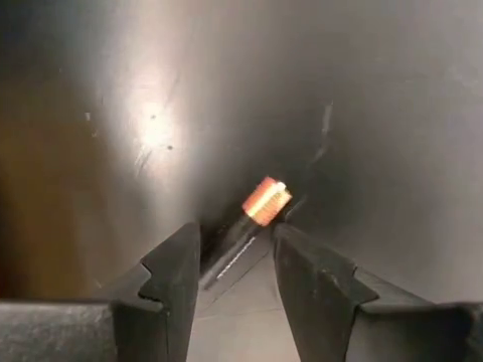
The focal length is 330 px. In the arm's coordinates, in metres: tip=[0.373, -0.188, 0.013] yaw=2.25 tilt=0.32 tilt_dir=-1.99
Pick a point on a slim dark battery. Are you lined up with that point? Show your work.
Slim dark battery: at (236, 246)
Spot straight below the gripper: (238, 237)
Offset right in the picture: about 0.000 m
Offset up in the picture: about -0.004 m
Picture right, in the arm's axes = (cos(yaw), sin(yaw)) = (cos(2.25), sin(2.25)) = (-0.628, 0.778)
Picture up, in the arm's axes = (-sin(yaw), cos(yaw)) = (-0.778, -0.628)
Move = offset right * picture right + offset up * picture up = 0.000 * (-0.628, 0.778) + (-0.004) * (-0.778, -0.628) = (0.003, 0.003) m
Target = tip + move = (0.373, -0.188) + (0.003, 0.003) = (0.376, -0.185) m
Length of the move = sqrt(0.003^2 + 0.003^2) = 0.004 m
Lined up (within 0.02 m)? 0.004 < 0.02, so yes
